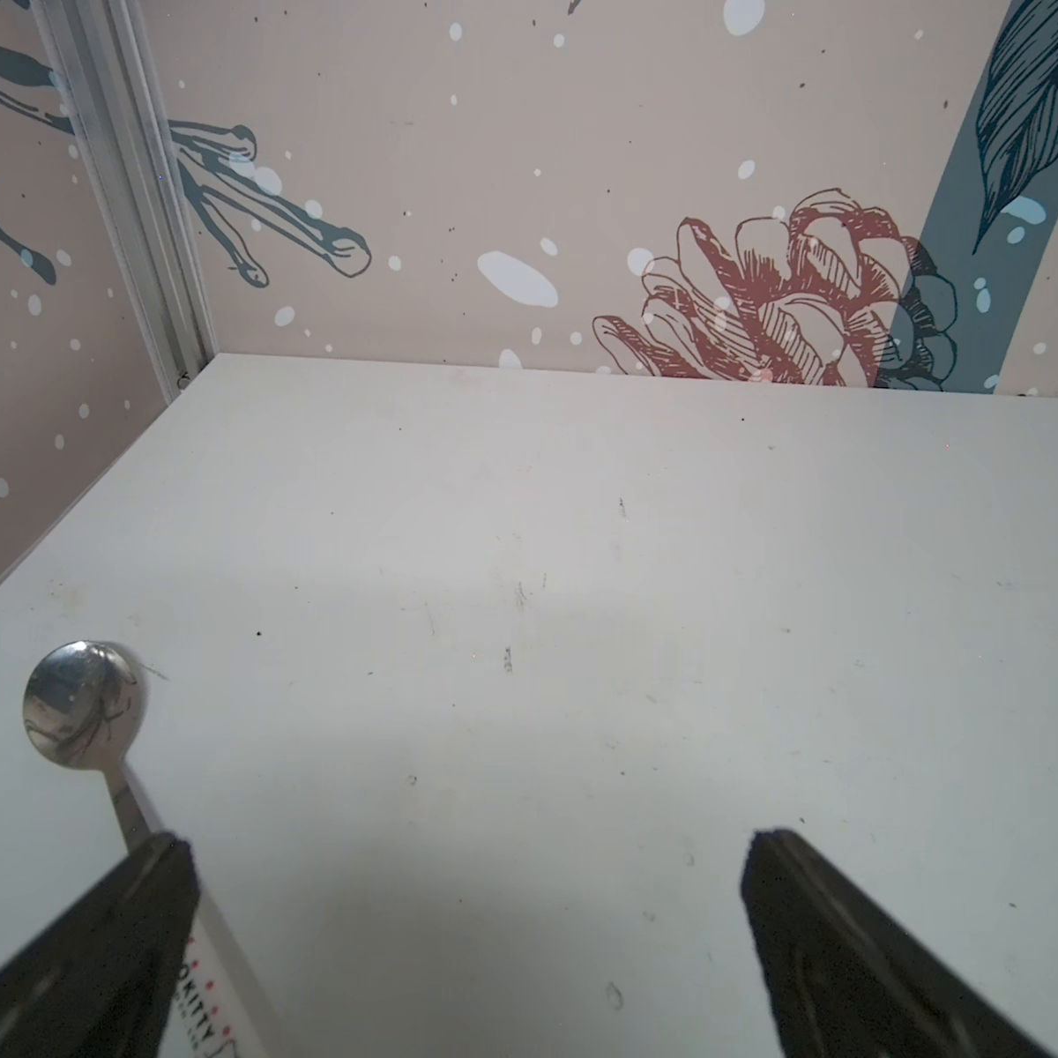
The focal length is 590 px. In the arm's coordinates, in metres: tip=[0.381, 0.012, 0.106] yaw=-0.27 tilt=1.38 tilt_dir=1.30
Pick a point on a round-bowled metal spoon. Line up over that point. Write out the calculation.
Round-bowled metal spoon: pixel (84, 704)
Going straight down, the gripper lands at: (473, 1043)
Gap right in the picture ~ -0.145 m
Gap up in the picture ~ 0.090 m
Picture right, in the arm's axes = (cos(yaw), sin(yaw)) = (cos(-0.27), sin(-0.27)) = (0.964, -0.267)
Picture up, in the arm's axes = (-sin(yaw), cos(yaw)) = (0.267, 0.964)
Move = gap right * picture right + gap up * picture up = -0.145 * (0.964, -0.267) + 0.090 * (0.267, 0.964) = (-0.116, 0.125) m
Goal = tip + move = (0.381, 0.012) + (-0.116, 0.125) = (0.265, 0.137) m
Distance to move = sqrt((-0.116)**2 + 0.125**2) = 0.171 m
Lined up already (within 0.02 m)? 0.171 >= 0.02, so no
